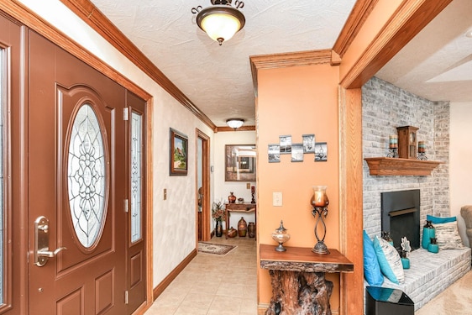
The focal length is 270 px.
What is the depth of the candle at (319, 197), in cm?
240.6
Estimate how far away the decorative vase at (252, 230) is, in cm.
600.8
